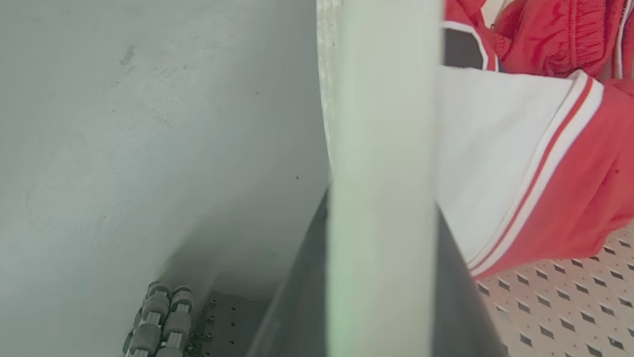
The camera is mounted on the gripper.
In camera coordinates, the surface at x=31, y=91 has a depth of 37.4 centimeters.
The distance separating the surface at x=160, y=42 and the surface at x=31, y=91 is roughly 11.6 centimeters.
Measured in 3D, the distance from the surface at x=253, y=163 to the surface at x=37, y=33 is 21.3 centimeters.
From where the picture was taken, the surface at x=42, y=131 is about 38.7 centimeters away.
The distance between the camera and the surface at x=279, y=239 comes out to 45.4 centimeters.
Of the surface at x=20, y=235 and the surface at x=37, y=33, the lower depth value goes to the surface at x=37, y=33.
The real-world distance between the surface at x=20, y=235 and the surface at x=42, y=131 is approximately 10.5 centimeters.
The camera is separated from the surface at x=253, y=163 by 42.0 centimeters.
